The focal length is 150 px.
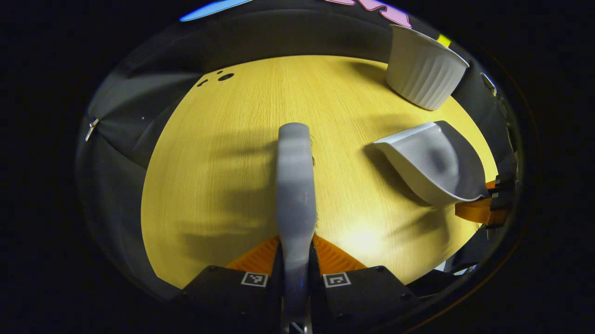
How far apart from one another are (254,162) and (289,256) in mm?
154

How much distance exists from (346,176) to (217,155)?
207 mm

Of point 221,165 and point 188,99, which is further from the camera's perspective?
point 188,99

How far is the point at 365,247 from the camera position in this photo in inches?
5.96

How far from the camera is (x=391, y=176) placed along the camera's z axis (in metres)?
0.19

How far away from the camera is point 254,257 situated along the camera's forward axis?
0.315 feet

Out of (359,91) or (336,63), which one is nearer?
(359,91)

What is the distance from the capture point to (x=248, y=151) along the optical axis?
221mm

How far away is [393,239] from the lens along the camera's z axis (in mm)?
151

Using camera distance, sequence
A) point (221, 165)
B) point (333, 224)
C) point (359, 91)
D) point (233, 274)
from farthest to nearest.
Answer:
point (359, 91), point (221, 165), point (333, 224), point (233, 274)

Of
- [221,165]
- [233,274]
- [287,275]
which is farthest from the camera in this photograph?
[221,165]

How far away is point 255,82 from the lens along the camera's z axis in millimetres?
313

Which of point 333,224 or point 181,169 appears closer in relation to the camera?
point 333,224

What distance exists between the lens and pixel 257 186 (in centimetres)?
19.6

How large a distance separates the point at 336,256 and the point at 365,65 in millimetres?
587

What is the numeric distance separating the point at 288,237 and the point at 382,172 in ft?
0.55

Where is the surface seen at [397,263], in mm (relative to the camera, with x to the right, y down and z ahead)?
(143, 151, 133)

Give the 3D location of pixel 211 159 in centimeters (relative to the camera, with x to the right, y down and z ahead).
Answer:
(-14.3, -1.9, 22.0)

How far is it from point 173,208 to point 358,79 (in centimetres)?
53.2

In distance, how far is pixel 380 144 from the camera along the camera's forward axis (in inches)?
7.38

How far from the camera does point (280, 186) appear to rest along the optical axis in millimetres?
125

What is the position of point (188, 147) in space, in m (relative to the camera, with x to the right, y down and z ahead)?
(-0.217, -0.051, 0.237)

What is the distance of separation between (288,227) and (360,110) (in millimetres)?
262
